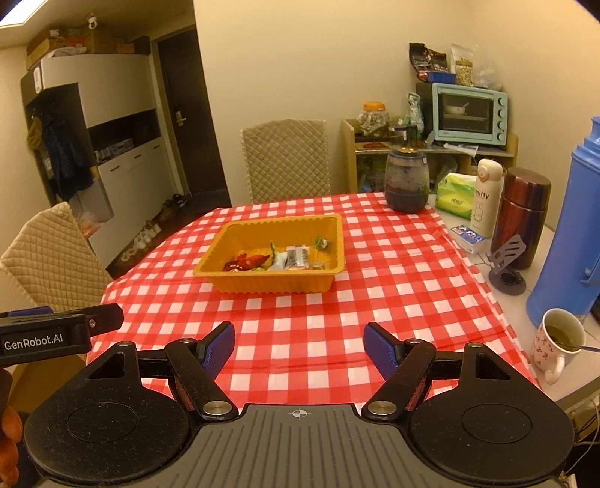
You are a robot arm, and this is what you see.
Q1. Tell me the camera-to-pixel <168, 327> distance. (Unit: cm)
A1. 47.8 centimeters.

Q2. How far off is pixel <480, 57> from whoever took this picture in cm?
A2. 93.7 centimeters.

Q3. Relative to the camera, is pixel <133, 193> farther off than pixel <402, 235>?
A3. Yes.

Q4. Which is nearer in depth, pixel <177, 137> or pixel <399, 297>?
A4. Pixel <399, 297>.

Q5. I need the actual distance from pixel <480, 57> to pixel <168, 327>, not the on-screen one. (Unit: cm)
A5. 174.1 centimeters.

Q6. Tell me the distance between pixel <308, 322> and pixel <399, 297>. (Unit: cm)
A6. 16.7 centimeters.

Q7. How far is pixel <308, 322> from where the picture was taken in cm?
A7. 45.5 centimeters.

